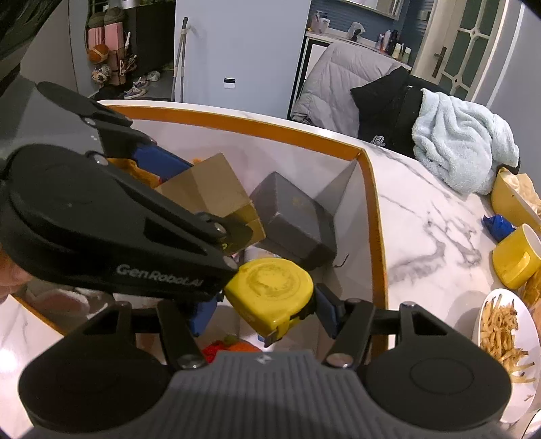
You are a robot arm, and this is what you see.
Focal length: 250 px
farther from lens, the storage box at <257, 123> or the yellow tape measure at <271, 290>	the storage box
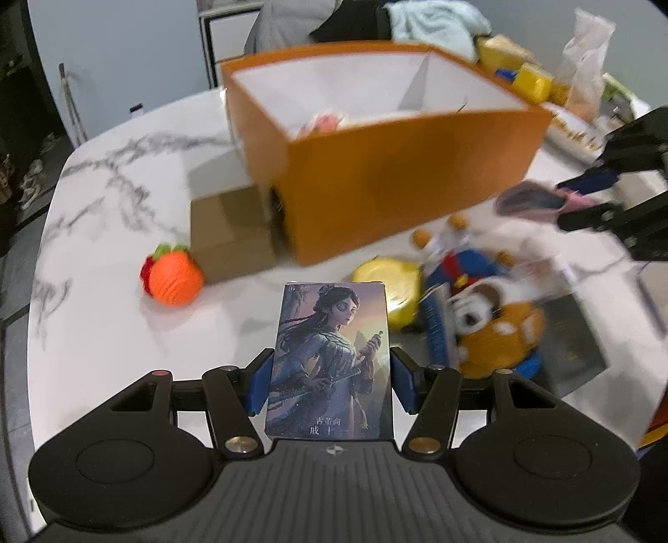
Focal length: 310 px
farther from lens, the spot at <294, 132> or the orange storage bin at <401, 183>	the spot at <294, 132>
